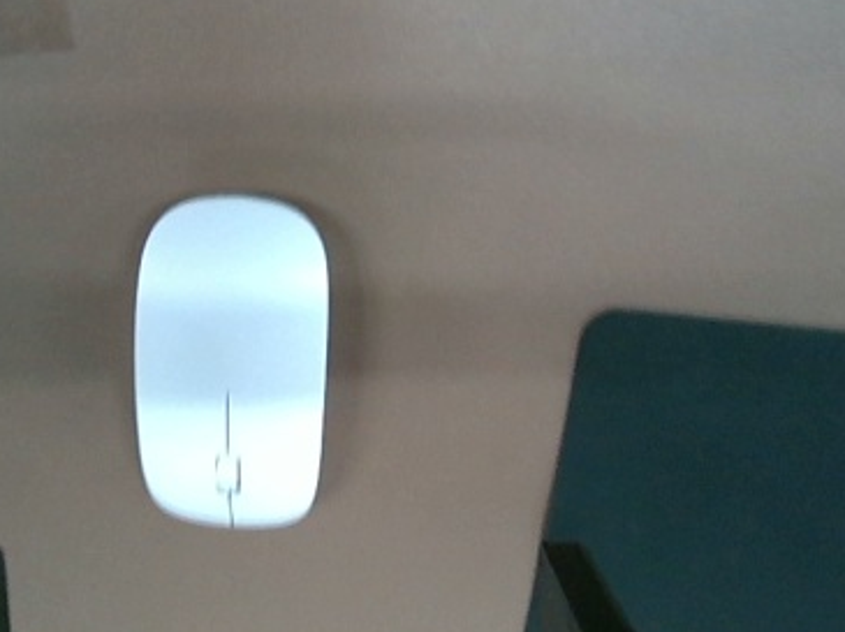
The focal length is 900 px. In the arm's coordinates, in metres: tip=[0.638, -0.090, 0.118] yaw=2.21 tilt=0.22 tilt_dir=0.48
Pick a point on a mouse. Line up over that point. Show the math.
Mouse: pixel (234, 359)
Spot straight below the gripper: (312, 314)
Offset right in the image ~ -0.024 m
Offset up in the image ~ -0.014 m
Image right, in the arm's axes = (cos(yaw), sin(yaw)) = (cos(2.21), sin(2.21)) = (-0.597, 0.803)
Image up, in the arm's axes = (-sin(yaw), cos(yaw)) = (-0.803, -0.597)
Move = offset right * image right + offset up * image up = -0.024 * (-0.597, 0.803) + (-0.014) * (-0.803, -0.597) = (0.026, -0.011) m
New position = tip + move = (0.638, -0.090) + (0.026, -0.011) = (0.664, -0.101) m
Distance to move = sqrt(0.026**2 + (-0.011)**2) = 0.028 m
Lined up before moving (within 0.02 m)? 0.028 >= 0.02, so no
